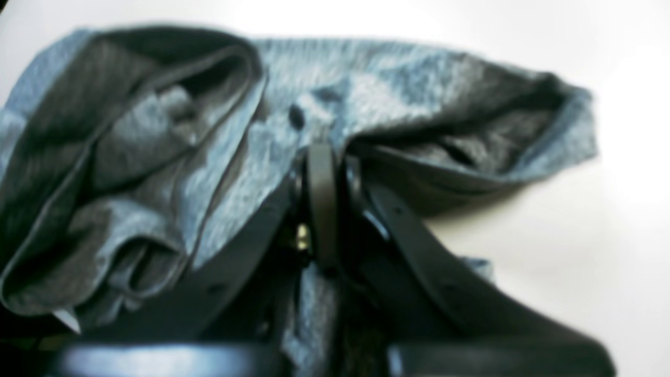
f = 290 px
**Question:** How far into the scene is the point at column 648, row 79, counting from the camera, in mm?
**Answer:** Approximately 121 millimetres.

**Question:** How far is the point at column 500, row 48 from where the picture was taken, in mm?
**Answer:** Approximately 142 millimetres.

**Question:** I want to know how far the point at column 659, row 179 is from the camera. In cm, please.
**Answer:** Approximately 11.2 centimetres.

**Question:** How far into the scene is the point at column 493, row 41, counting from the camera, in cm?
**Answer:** Approximately 14.4 centimetres.

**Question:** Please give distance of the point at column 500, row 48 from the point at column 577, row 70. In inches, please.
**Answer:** Approximately 1.4 inches.

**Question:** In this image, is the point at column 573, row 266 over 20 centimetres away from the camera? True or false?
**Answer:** False.

